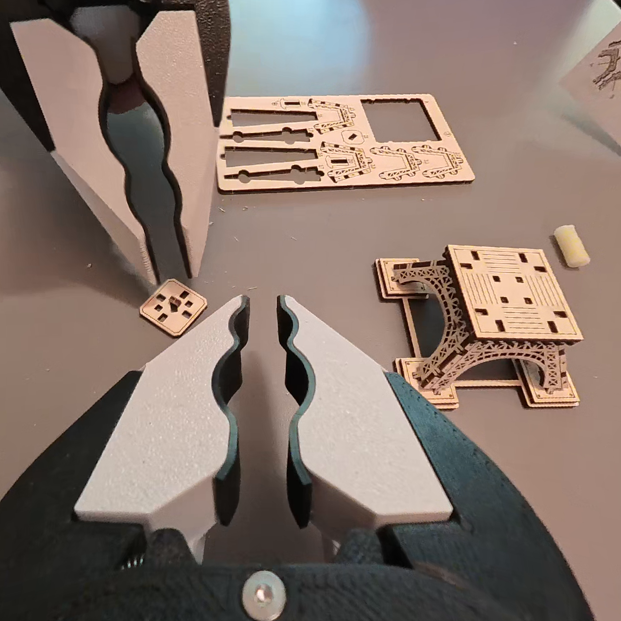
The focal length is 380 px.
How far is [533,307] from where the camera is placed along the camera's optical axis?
17.4 cm

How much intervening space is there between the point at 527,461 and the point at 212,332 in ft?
0.51

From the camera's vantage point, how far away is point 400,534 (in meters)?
0.06

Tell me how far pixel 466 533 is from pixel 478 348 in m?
0.12

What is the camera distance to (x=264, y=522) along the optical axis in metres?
0.14

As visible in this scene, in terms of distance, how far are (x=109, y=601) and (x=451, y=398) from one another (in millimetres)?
161

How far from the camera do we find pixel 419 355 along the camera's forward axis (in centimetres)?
19.1

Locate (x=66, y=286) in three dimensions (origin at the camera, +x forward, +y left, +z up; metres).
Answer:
(0.178, 0.125, 0.011)

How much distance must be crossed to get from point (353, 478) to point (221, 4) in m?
0.17

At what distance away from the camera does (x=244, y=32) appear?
1.052 feet

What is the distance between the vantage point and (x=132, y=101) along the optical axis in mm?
186

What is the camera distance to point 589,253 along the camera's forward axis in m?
0.25

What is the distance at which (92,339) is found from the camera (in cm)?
16.7

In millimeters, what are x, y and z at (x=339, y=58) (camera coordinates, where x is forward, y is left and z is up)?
(320, -19, 197)

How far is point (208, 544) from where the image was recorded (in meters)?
0.14

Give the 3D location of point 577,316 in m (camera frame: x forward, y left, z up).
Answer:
(0.225, -0.141, -0.005)
